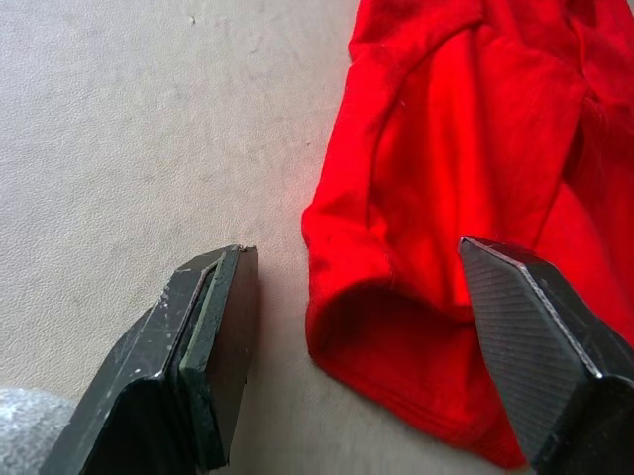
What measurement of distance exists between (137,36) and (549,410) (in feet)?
0.489

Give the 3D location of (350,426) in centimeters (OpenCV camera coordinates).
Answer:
(0.8, 4.8, 9.6)

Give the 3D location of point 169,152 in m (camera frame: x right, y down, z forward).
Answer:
(-0.043, -0.024, 0.113)

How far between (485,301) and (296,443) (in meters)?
0.055

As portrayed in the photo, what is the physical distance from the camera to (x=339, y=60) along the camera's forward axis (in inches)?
6.15

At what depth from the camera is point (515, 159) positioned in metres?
0.135

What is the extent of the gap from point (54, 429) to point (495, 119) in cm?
15.3

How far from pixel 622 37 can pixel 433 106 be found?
14.1 centimetres

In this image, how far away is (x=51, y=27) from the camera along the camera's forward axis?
0.380ft

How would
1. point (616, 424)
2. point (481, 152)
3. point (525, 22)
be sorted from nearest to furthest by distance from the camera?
point (616, 424) < point (481, 152) < point (525, 22)

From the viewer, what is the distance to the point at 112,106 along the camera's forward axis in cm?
11.3

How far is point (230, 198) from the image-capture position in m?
0.114

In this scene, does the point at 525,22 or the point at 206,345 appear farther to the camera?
the point at 525,22

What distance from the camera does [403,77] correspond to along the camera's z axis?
0.437 feet

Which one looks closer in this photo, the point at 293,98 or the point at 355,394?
the point at 355,394

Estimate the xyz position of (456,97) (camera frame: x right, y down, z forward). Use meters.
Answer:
(0.049, -0.048, 0.136)

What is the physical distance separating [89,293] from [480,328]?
9.0 cm

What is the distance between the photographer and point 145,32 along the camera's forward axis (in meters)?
0.127

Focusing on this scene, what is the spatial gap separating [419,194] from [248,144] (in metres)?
0.056

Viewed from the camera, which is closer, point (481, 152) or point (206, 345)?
point (206, 345)

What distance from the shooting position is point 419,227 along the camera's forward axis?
0.372 feet

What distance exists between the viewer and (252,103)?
5.18 inches

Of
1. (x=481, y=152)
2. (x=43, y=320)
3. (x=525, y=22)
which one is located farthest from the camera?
(x=525, y=22)
